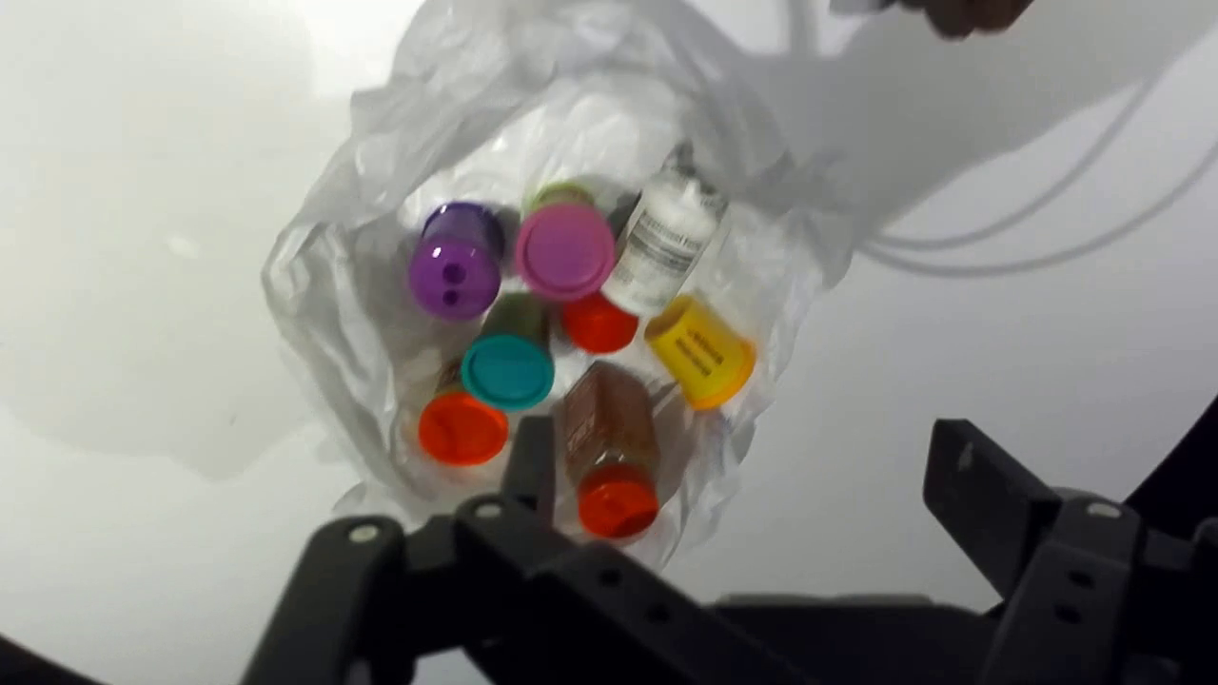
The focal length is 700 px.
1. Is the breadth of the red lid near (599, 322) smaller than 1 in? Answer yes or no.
No.
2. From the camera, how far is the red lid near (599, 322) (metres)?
0.394
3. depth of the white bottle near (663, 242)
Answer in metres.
0.362
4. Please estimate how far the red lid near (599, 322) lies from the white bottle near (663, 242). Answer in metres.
0.062
